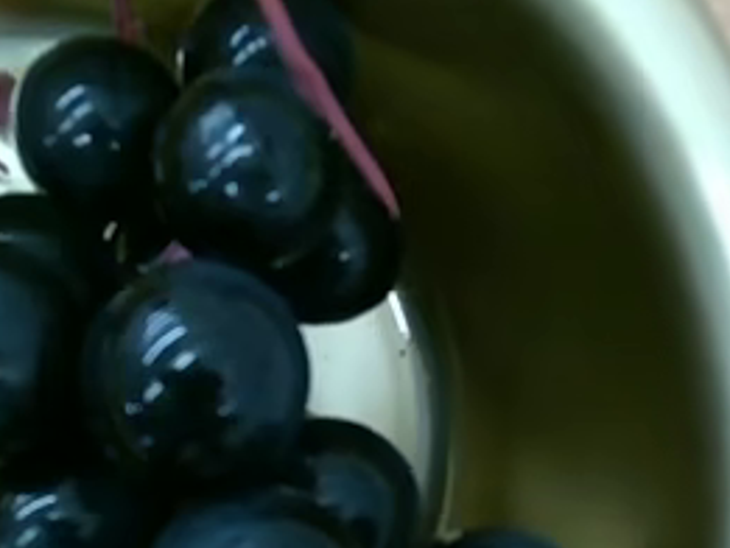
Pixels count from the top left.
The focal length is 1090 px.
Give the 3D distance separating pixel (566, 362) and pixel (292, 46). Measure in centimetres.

approximately 5.2 cm

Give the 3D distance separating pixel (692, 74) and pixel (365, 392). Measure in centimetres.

approximately 8.4 cm

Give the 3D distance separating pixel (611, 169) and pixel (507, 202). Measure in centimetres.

approximately 2.6 cm

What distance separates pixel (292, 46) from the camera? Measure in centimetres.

approximately 12.1 cm

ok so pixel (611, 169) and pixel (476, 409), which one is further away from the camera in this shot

pixel (476, 409)

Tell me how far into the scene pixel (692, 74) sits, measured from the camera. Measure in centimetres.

approximately 10.2 cm

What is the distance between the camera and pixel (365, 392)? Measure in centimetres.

approximately 17.3 cm

